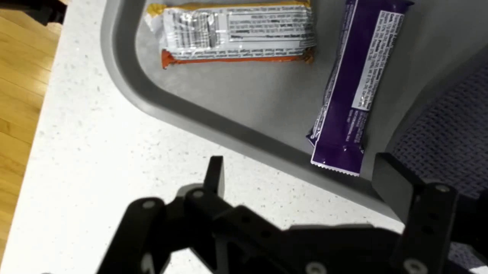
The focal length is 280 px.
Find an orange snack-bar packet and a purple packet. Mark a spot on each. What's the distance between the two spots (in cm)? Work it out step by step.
Orange snack-bar packet: pixel (207, 32), depth ≈ 19.3 cm
Purple packet: pixel (373, 18), depth ≈ 19.6 cm
Gap across the image ≈ 11.7 cm
Depth gap = 19.6 - 19.3 = 0.3 cm
Total distance = √(gap across the image² + depth gap²) = √(11.7² + 0.3²) = 11.7 cm
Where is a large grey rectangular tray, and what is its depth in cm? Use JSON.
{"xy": [244, 104], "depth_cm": 23.8}
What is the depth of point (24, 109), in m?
1.073
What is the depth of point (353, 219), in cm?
28.1
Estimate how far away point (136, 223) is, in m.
0.096
